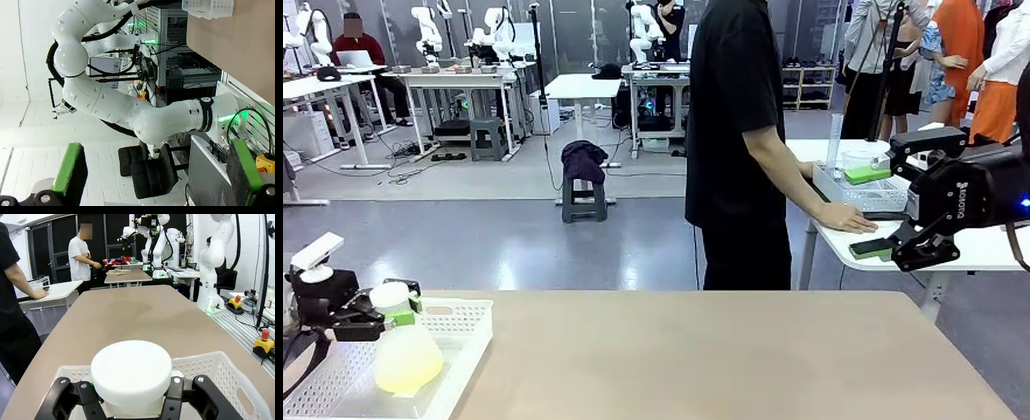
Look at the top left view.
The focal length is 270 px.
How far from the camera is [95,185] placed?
3.364 m

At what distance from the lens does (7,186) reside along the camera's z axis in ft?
10.015

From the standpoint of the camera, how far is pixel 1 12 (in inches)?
154.42

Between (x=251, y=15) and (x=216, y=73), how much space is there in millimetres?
1809

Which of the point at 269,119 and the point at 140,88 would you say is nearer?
the point at 269,119

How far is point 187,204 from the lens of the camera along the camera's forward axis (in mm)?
1349

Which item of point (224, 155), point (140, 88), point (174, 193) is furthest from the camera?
point (174, 193)

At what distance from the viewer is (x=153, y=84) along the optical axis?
82.56 inches

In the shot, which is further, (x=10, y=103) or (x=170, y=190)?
(x=10, y=103)

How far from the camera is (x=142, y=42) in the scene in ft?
6.845

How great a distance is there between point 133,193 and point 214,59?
2822 mm

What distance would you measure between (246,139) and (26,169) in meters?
3.225

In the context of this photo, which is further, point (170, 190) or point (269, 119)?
point (170, 190)

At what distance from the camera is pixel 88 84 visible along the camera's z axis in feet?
2.558

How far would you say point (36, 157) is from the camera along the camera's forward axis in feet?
11.959

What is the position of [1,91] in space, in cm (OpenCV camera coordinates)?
(-256.5, -16.0, 460.4)

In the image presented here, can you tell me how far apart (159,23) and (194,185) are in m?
1.148

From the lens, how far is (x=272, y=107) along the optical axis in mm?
763

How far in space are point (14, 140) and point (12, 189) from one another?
3.486ft

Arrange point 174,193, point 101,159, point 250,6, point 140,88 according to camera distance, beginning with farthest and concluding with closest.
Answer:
1. point 101,159
2. point 174,193
3. point 140,88
4. point 250,6

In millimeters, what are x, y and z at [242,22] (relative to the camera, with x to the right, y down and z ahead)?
(274, -206, 638)

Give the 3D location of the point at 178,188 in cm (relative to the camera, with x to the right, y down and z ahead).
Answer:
(44.3, 95.0, 283.5)

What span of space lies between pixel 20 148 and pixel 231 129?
3568 mm
